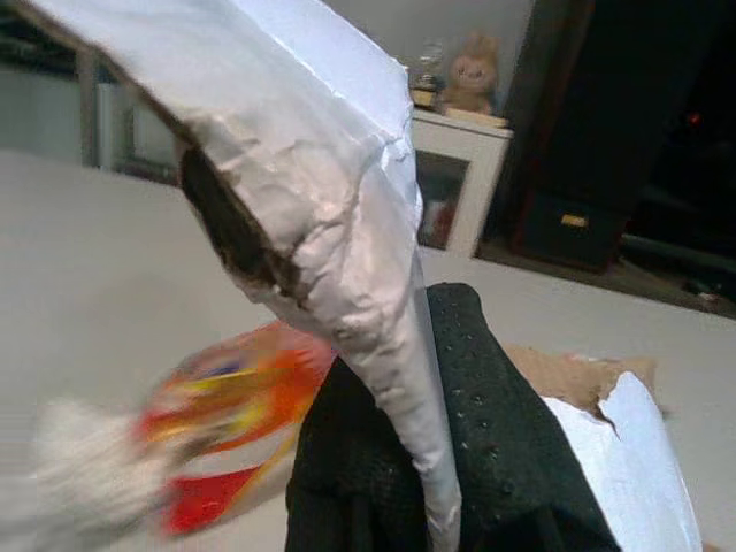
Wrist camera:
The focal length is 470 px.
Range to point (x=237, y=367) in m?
0.238m
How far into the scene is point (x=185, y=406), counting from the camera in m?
0.226m
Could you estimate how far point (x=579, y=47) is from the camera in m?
0.945m
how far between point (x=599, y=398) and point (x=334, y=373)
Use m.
0.088m
